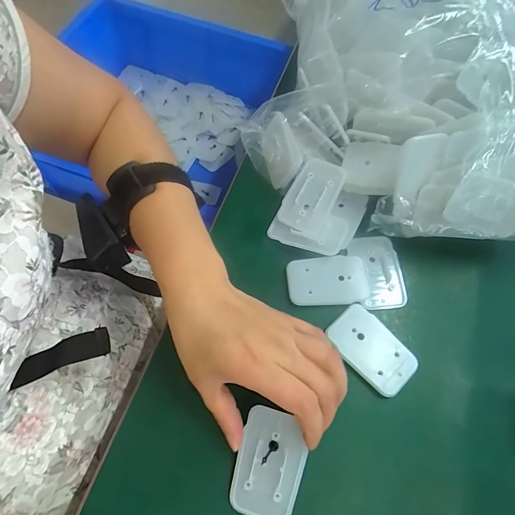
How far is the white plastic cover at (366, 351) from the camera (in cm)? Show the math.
Edges: (338, 317), (405, 384)
Actual size: about 7.6 cm
Size in the image = sqrt((405 - 338)^2 + (384 - 317)^2) = 95 px
Focal length: about 330 px
Distance from the camera = focal length * actual size / size in the image = 330 * 7.6 / 95 = 26.4 cm
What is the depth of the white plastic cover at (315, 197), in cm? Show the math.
Edges: (330, 163), (293, 229)
Actual size: about 7.1 cm
Size in the image = sqrt((330 - 293)^2 + (229 - 163)^2) = 76 px
Distance from the camera = focal length * actual size / size in the image = 330 * 7.1 / 76 = 30.8 cm
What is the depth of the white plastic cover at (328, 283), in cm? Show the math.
Edges: (287, 286), (366, 278)
Actual size: about 7.0 cm
Size in the image = sqrt((366 - 287)^2 + (286 - 278)^2) = 79 px
Distance from the camera = focal length * actual size / size in the image = 330 * 7.0 / 79 = 29.2 cm
